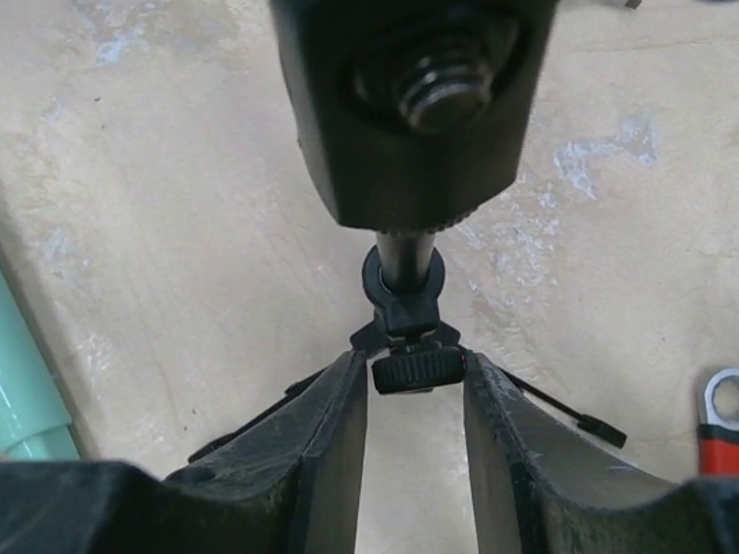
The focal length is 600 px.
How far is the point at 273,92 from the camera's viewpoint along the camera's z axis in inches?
12.50

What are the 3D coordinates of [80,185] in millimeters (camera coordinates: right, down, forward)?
(-145, -46, 314)

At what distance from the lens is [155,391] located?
0.959 ft

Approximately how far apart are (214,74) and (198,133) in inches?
1.32

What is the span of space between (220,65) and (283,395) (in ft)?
0.57

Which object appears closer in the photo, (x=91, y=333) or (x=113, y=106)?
(x=91, y=333)

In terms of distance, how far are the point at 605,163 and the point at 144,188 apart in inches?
9.29

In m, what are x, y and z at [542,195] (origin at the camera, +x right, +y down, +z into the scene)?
(0.089, -0.042, 0.300)

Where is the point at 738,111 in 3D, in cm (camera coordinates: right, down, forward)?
(19.7, -8.8, 30.3)

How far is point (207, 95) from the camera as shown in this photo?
1.047ft

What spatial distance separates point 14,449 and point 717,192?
355mm

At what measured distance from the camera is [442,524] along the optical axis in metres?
0.27

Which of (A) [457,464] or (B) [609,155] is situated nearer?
(A) [457,464]

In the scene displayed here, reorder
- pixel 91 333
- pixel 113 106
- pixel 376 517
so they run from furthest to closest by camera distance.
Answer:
pixel 113 106 → pixel 91 333 → pixel 376 517

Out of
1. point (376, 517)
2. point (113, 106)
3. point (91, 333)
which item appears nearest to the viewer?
point (376, 517)

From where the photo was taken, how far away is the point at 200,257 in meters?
0.30

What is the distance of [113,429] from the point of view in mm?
290

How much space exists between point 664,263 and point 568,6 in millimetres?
149

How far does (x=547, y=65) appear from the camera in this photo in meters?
0.31

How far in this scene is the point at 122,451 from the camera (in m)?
0.29

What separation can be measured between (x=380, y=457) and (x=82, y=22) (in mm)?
275

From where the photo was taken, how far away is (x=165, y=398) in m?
0.29

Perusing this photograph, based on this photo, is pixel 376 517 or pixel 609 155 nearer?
pixel 376 517
